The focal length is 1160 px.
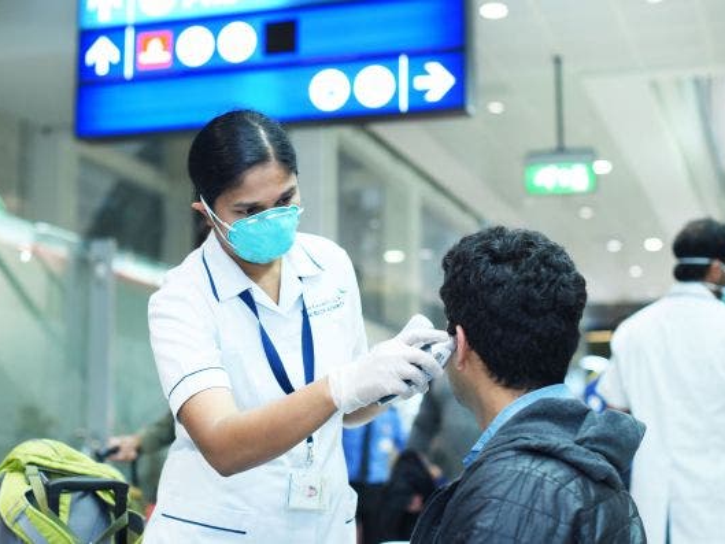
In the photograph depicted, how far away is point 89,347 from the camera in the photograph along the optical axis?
713cm

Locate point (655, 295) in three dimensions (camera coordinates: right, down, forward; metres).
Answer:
(5.58, 0.44, 22.04)

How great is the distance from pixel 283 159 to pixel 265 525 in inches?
27.2

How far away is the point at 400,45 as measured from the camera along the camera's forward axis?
189 inches

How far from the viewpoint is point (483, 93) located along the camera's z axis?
10308 mm

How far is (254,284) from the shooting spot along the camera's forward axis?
227 cm

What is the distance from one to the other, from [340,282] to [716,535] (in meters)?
1.91

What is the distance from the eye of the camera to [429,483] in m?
5.52

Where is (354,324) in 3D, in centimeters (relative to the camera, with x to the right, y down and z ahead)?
(-2, 11, 238)

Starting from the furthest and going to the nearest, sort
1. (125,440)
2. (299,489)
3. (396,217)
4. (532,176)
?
(396,217) > (532,176) > (125,440) > (299,489)

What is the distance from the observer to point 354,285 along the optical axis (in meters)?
2.41

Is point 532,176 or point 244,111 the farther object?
point 532,176

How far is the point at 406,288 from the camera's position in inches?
507

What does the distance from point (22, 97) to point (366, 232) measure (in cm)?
400

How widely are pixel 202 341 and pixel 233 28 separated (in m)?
3.23

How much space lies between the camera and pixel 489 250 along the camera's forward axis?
178 cm

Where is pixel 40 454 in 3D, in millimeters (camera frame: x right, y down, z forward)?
(-798, 451, 2877)

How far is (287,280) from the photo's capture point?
2288 millimetres

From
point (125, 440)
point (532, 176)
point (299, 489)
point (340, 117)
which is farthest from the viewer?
point (532, 176)

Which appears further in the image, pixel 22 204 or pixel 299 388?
pixel 22 204

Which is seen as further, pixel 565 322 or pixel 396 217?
pixel 396 217

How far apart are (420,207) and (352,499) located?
11242 millimetres

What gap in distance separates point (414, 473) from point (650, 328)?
2.02 meters
